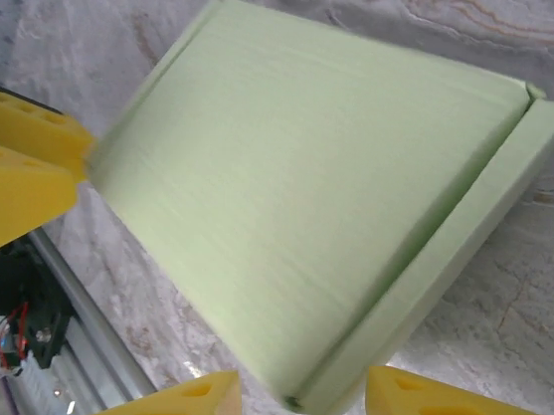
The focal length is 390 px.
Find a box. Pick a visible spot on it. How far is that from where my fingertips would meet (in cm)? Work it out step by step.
Where the fingertips would meet: pixel (303, 386), depth ≈ 9.3 cm
Box: pixel (317, 198), depth ≈ 11.4 cm
Forward = object depth - fingertip depth = 11.4 - 9.3 = 2.1 cm
Right of the fingertips ≈ 0.4 cm
Down from the fingertips ≈ -4.7 cm
Straight-line distance = √(forward² + right² + down²) = √(2.1² + 0.4² + (-4.7)²) = 5.2 cm
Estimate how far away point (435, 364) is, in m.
0.14
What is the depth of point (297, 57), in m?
0.14
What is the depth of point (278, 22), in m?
0.15
